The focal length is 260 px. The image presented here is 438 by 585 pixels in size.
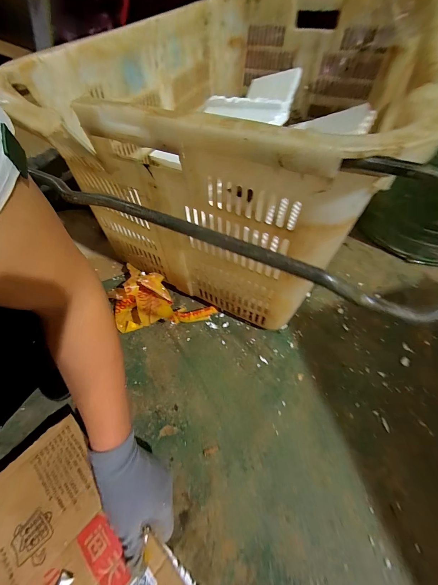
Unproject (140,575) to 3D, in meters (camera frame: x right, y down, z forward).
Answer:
(-0.088, 0.301, 0.297)

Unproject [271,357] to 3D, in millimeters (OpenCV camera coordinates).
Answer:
(85, 107, 471)

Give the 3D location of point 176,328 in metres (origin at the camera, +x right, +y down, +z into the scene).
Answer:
(-0.086, 0.065, 0.496)

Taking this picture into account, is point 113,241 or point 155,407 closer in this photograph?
point 155,407

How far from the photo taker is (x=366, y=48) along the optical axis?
577 mm

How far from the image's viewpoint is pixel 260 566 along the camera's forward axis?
33.6 cm

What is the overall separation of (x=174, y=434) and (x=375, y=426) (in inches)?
11.63

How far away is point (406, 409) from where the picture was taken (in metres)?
0.435

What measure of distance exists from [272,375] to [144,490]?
24.5 centimetres

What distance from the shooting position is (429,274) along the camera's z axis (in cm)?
57.1

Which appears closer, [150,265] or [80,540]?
[80,540]

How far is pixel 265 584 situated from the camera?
32.9 cm

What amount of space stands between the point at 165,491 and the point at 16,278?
277 mm

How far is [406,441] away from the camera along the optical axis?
412 mm

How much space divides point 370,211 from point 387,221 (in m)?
0.041

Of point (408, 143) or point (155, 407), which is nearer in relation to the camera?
point (408, 143)

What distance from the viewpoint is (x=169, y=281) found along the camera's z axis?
500 mm

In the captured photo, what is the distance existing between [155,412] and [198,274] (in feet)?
0.751

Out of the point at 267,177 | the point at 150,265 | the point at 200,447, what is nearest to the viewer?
the point at 267,177

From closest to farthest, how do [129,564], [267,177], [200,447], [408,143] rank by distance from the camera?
[408,143] < [267,177] < [129,564] < [200,447]

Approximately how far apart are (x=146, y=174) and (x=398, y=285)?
53.1 centimetres

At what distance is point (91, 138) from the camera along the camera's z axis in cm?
24.5

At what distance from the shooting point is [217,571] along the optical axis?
330 mm
